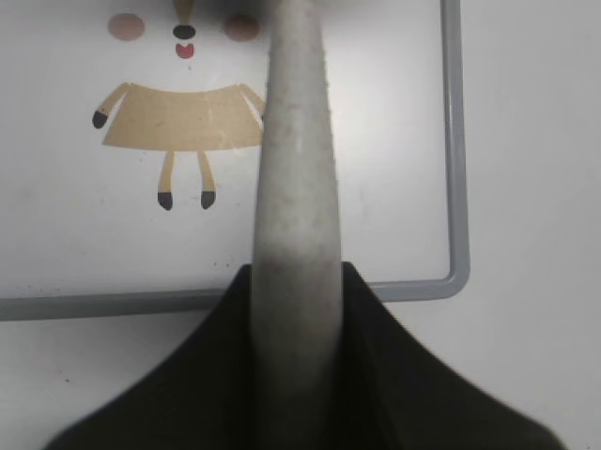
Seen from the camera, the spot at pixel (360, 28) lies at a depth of 18.2 centimetres.
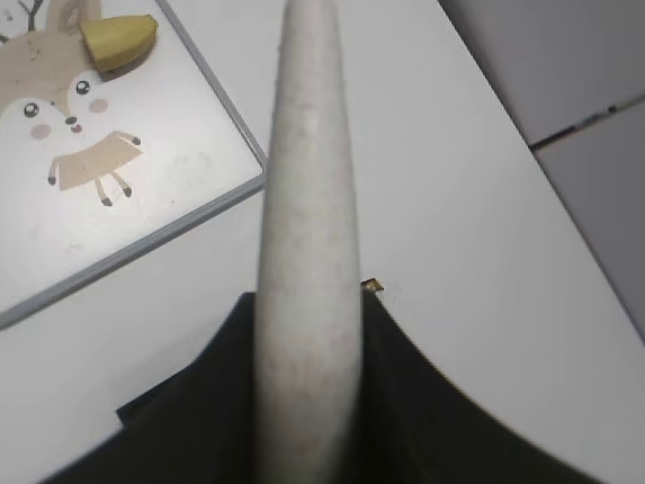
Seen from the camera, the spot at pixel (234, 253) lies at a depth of 41.2 centimetres.
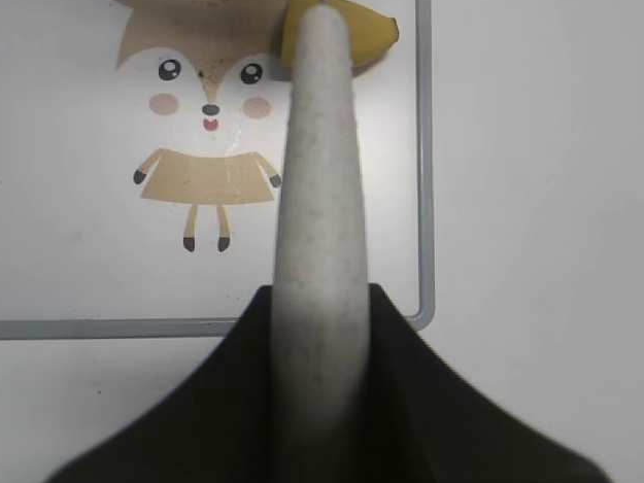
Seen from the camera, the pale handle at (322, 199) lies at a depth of 9.8 centimetres.
